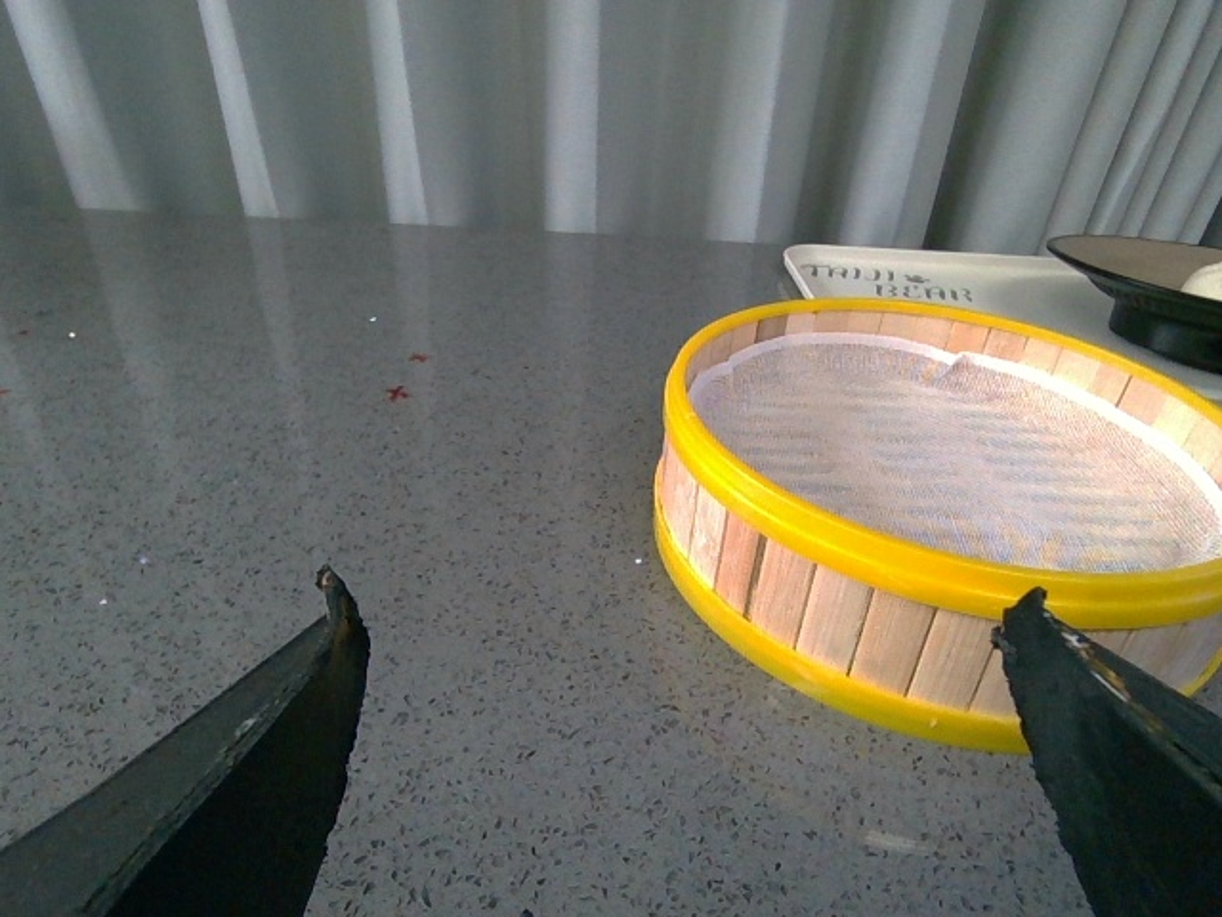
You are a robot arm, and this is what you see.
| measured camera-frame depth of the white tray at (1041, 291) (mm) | 645 |
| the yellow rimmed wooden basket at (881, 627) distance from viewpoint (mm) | 221 |
